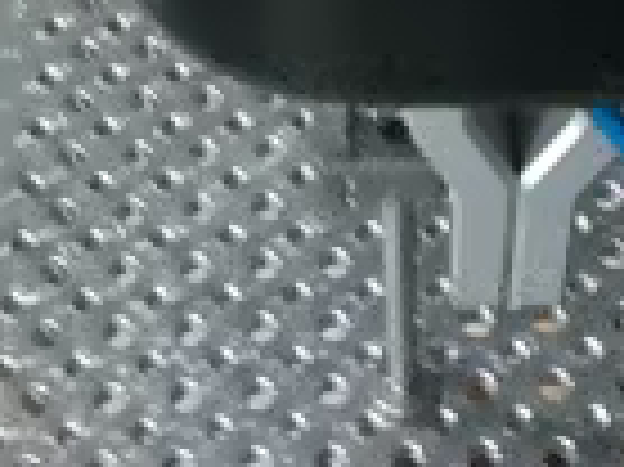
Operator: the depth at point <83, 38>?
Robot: The camera is 43.8 cm from point <83, 38>.
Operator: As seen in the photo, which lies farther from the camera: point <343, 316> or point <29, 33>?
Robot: point <29, 33>
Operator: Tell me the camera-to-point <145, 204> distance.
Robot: That's 40.4 cm.
